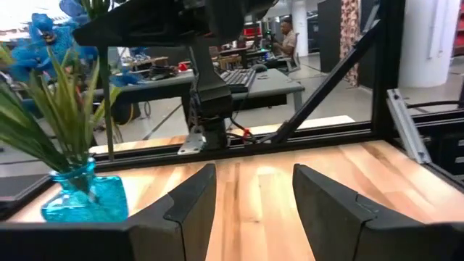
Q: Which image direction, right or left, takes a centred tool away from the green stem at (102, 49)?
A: Right
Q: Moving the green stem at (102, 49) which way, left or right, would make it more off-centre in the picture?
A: Left
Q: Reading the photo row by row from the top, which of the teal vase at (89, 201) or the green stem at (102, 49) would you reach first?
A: The green stem
